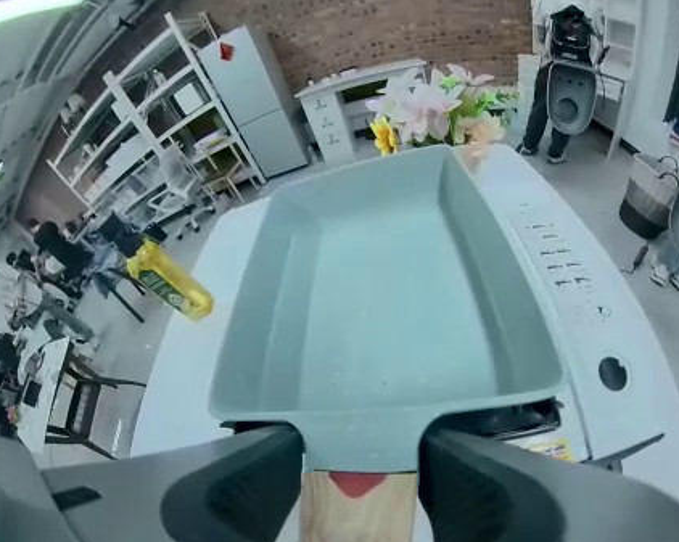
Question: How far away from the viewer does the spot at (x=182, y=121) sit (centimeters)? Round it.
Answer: 233 cm

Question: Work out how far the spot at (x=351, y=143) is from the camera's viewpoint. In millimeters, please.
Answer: 2605 mm

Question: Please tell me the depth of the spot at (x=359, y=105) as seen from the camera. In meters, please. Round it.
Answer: 2.61 m

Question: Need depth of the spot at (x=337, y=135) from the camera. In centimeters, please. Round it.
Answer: 250 cm

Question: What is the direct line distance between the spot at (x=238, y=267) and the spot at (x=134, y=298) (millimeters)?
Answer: 2886 mm

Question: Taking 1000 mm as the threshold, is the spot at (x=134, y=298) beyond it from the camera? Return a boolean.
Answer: true

